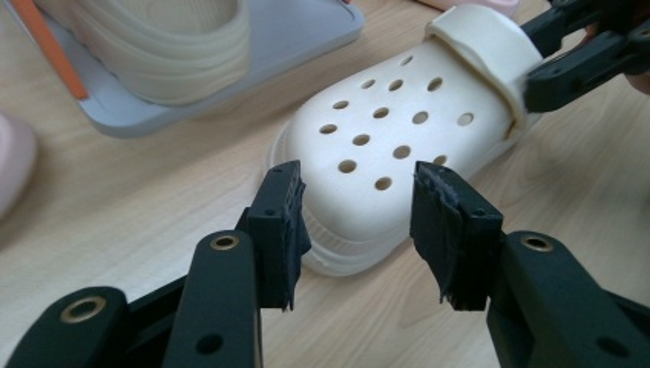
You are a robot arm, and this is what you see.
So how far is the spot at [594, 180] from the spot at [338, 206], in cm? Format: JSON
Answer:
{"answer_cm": 28.0}
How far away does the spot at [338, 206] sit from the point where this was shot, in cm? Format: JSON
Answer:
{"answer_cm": 15.1}
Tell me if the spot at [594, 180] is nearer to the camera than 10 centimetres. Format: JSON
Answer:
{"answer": false}
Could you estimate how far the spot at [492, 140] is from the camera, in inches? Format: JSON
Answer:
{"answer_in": 7.3}
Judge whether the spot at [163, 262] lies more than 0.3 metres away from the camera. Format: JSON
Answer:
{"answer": false}
